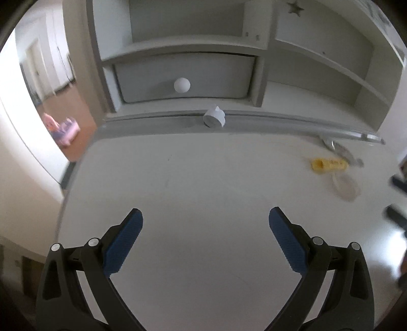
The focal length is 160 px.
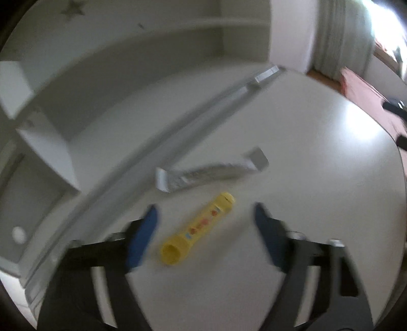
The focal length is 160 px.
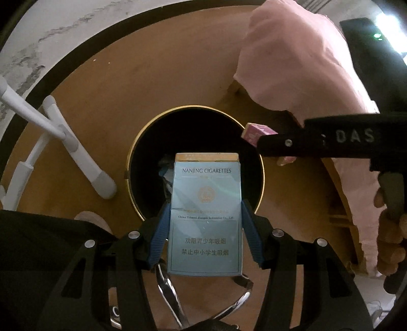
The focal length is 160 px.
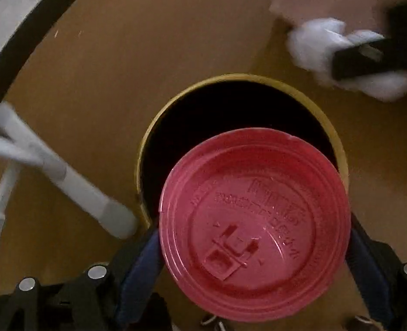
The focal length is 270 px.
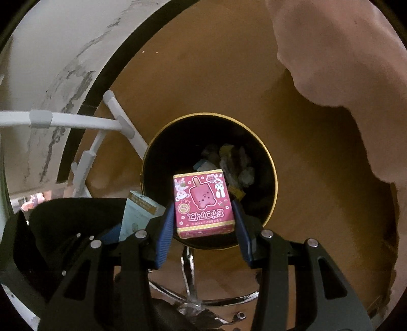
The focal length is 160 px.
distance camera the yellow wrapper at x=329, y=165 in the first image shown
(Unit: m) 0.170
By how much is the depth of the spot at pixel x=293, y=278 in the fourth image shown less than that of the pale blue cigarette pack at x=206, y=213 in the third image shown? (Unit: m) 0.029
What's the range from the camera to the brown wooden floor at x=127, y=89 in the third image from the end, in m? 0.495
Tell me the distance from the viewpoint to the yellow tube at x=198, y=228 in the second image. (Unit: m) 0.119
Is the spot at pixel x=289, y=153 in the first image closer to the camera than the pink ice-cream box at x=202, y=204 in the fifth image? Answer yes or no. No.
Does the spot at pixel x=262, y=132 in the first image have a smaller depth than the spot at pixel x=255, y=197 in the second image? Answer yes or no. No.
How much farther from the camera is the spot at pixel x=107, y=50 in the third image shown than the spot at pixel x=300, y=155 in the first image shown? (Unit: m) 0.296
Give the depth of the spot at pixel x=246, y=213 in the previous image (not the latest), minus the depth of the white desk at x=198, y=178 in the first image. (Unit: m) -0.074
